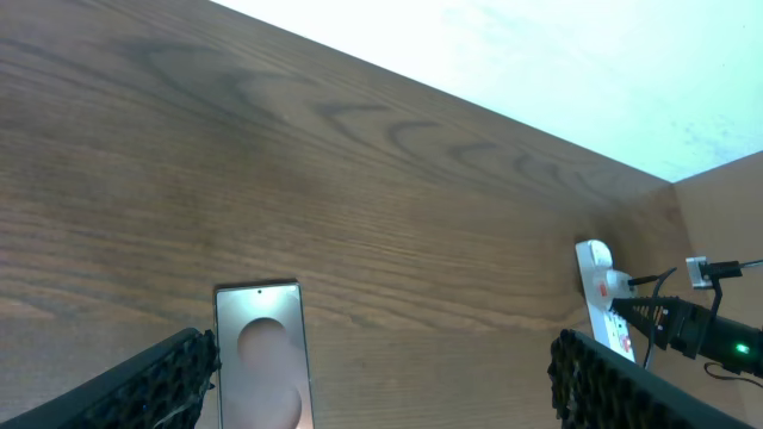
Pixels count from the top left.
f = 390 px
Operator: In your own frame, how far and which ways do you need to move to touch the phone? Use a full sentence.
Robot: In the end effector's own frame, reaching the phone takes a move of 0.104 m left, 0.203 m down and 0.165 m forward.
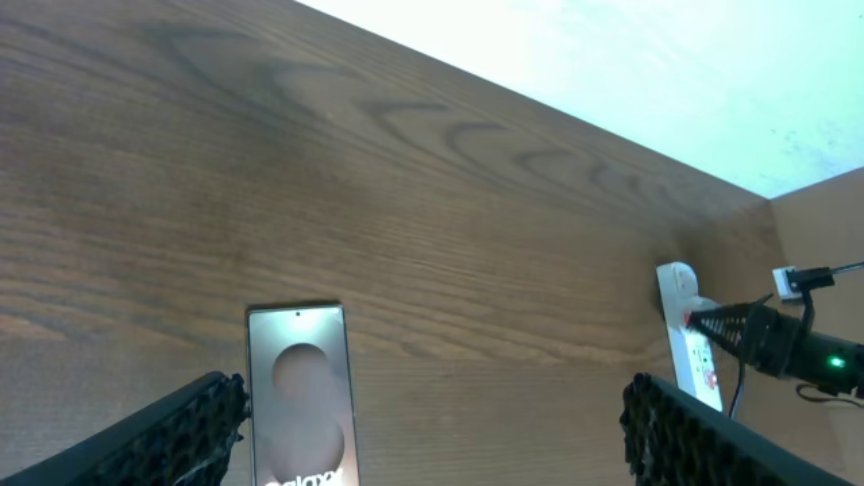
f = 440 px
Operator: In your own frame, how far and which ways do you need to move to touch the phone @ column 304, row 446? Use a full sentence.
Robot: In the end effector's own frame, reaching the phone takes a move of 0.098 m left, 0.209 m down and 0.156 m forward.
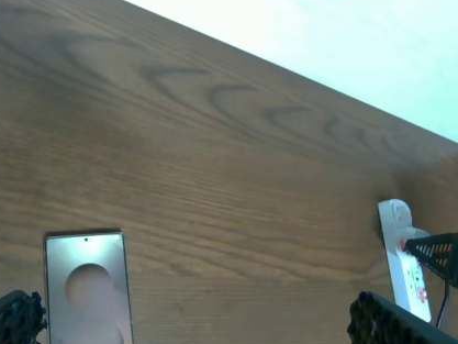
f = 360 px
Operator: In your own frame, how far and which ways do you need to move to touch the phone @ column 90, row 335? Use a full sentence.
Robot: In the end effector's own frame, reaching the phone takes a move of 0.099 m left, 0.198 m down and 0.164 m forward.
